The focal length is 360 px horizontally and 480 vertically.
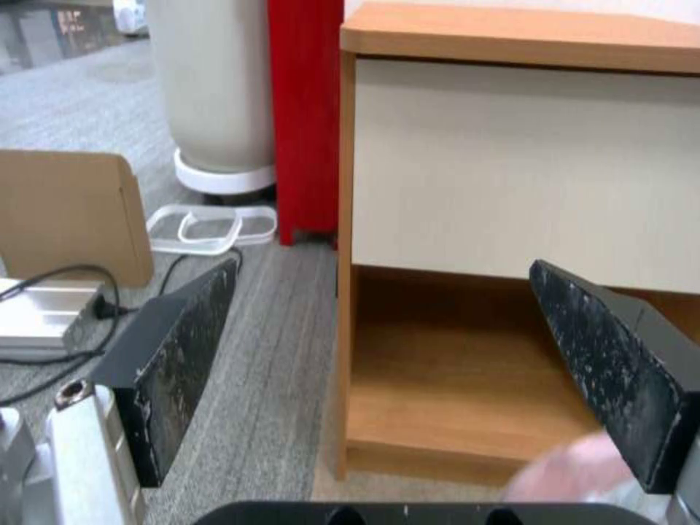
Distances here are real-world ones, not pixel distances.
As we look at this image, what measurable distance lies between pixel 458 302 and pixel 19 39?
3.92 meters

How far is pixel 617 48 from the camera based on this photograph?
0.24 m

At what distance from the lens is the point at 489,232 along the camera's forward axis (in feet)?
1.08

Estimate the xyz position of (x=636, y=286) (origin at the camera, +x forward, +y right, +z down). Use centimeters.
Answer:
(33.5, 27.3, 1.8)

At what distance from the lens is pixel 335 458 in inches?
20.48

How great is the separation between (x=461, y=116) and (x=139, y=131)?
162.6cm

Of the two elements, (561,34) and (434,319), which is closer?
(561,34)

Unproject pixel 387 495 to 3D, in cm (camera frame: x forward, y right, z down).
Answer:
(48.6, 5.2, 24.1)

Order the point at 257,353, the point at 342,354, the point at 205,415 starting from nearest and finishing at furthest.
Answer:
the point at 342,354 → the point at 205,415 → the point at 257,353

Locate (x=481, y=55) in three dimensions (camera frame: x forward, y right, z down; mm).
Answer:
(253, 94, -110)

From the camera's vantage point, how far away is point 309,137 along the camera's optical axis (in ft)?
2.65

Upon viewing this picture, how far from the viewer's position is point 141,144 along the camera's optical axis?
4.648 ft

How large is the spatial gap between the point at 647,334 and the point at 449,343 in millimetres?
523

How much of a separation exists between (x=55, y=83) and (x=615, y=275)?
271.4cm

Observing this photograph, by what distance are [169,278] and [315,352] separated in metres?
0.39

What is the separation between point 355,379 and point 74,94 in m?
2.19

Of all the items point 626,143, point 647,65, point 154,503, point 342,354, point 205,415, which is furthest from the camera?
point 205,415

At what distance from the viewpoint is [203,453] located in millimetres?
518

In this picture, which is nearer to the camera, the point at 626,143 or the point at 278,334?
the point at 626,143

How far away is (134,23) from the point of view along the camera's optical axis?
3378 millimetres

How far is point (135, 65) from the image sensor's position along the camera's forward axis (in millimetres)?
2462

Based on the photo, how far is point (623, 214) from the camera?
309 mm

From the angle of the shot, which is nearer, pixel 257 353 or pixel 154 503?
pixel 154 503
